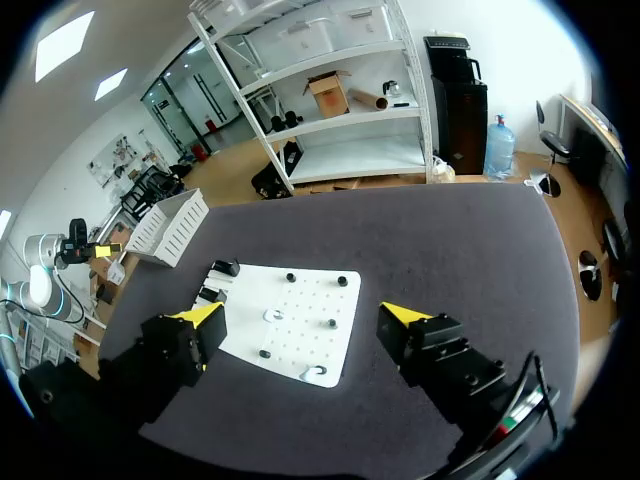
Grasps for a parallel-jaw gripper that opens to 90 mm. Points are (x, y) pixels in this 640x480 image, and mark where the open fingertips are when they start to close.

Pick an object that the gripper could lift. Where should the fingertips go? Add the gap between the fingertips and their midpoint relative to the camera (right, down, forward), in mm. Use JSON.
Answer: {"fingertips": [[262, 323], [292, 324]], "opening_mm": 46, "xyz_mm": [-41, 123, 266]}

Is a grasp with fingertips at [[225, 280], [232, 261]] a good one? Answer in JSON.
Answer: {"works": true}

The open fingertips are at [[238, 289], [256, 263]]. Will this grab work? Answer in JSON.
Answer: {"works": false, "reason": "misses"}

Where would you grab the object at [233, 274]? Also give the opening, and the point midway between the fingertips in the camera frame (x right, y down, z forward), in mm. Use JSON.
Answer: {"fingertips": [[214, 271], [246, 269]], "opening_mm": 82, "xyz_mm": [-146, 70, 371]}

